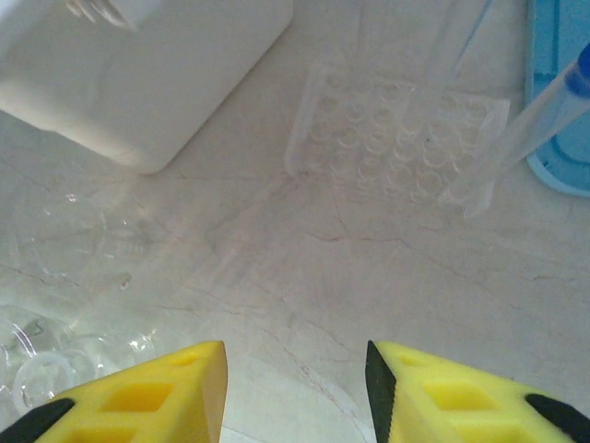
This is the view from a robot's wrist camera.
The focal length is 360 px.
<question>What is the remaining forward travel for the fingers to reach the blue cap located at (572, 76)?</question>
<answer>It's 5.4 cm.</answer>
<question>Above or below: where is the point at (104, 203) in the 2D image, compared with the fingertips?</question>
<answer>In the 2D image, the point at (104, 203) is above the fingertips.</answer>
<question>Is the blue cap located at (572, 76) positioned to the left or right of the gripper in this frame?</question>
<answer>Confirmed: right.</answer>
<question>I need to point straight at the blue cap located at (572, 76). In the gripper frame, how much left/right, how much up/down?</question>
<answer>It's 8.7 cm to the right and 6.4 cm up.</answer>
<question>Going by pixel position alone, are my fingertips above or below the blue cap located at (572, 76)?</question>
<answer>In the image, the fingertips are below the blue cap located at (572, 76).</answer>
